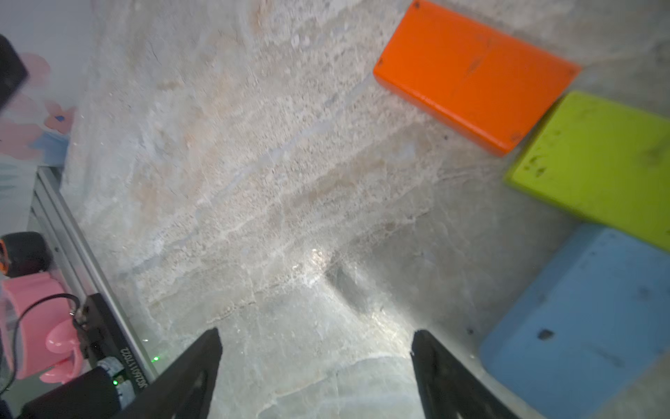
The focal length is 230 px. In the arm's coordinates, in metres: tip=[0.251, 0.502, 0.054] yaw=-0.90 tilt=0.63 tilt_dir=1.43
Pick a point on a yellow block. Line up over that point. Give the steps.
Yellow block: at (594, 164)
Going straight down, the gripper lands at: (352, 308)
Gap right in the picture ≈ 0.085 m
Gap up in the picture ≈ 0.065 m
Picture right, in the arm's axes = (cos(yaw), sin(yaw)) = (cos(-0.90), sin(-0.90)) = (0.622, -0.783)
Picture up, in the arm's axes = (-sin(yaw), cos(yaw)) = (0.783, 0.622)
Move = gap right × picture right + gap up × picture up = 0.085 × (0.622, -0.783) + 0.065 × (0.783, 0.622) = (0.104, -0.026) m
Target = tip + move = (0.251, 0.502) + (0.104, -0.026) = (0.355, 0.476) m
Distance to move = √(0.104² + (-0.026)²) = 0.107 m
Lined up to begin with (within 0.02 m)? 0.107 ≥ 0.02, so no
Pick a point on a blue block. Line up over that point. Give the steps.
Blue block: at (582, 333)
Going straight down, the gripper lands at: (352, 308)
Gap right in the picture ≈ 0.085 m
Gap up in the picture ≈ 0.013 m, ignoring height (the point only appears below the landing spot because of the viewpoint)
Picture right, in the arm's axes = (cos(yaw), sin(yaw)) = (cos(-0.90), sin(-0.90)) = (0.622, -0.783)
Picture up, in the arm's axes = (-sin(yaw), cos(yaw)) = (0.783, 0.622)
Move = gap right × picture right + gap up × picture up = 0.085 × (0.622, -0.783) + 0.013 × (0.783, 0.622) = (0.063, -0.058) m
Target = tip + move = (0.251, 0.502) + (0.063, -0.058) = (0.314, 0.444) m
Distance to move = √(0.063² + (-0.058)²) = 0.086 m
Lined up to begin with (within 0.02 m)? 0.086 ≥ 0.02, so no
